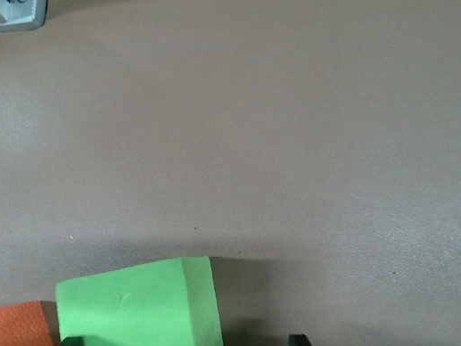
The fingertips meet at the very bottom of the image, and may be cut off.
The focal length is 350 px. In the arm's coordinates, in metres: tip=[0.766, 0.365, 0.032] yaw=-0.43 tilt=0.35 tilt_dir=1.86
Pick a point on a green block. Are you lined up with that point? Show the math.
Green block: pixel (142, 339)
Spot straight below the gripper: (188, 341)
Offset right in the picture ≈ -0.011 m
Offset up in the picture ≈ 0.006 m
Picture right, in the arm's axes = (cos(yaw), sin(yaw)) = (cos(-0.43), sin(-0.43)) = (0.909, -0.417)
Picture up, in the arm's axes = (-sin(yaw), cos(yaw)) = (0.417, 0.909)
Move = offset right × picture right + offset up × picture up = -0.011 × (0.909, -0.417) + 0.006 × (0.417, 0.909) = (-0.007, 0.010) m
Target = tip + move = (0.766, 0.365) + (-0.007, 0.010) = (0.759, 0.375) m
Length of the move = √((-0.007)² + 0.010²) = 0.012 m
Lined up (within 0.02 m)? 0.012 < 0.02, so yes
